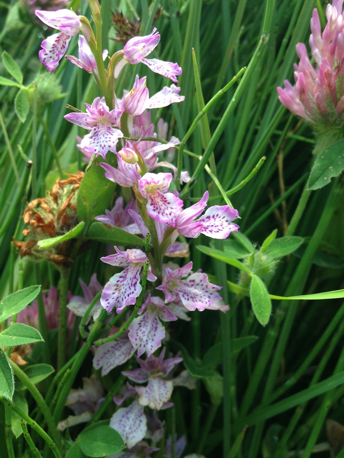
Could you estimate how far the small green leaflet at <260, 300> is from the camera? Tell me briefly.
The small green leaflet at <260, 300> sits about 177 millimeters away.
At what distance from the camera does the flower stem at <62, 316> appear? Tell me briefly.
203 millimeters, roughly.
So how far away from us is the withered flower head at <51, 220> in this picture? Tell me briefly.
The camera is 199 millimeters from the withered flower head at <51, 220>.
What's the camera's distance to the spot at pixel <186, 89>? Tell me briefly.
It's about 211 millimeters away.
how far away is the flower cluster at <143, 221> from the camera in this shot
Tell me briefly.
It's about 183 millimeters away.
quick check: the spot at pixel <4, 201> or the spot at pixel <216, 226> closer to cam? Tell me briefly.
Should be the spot at pixel <216, 226>.
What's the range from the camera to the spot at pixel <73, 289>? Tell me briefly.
The camera is 228 millimeters from the spot at pixel <73, 289>.
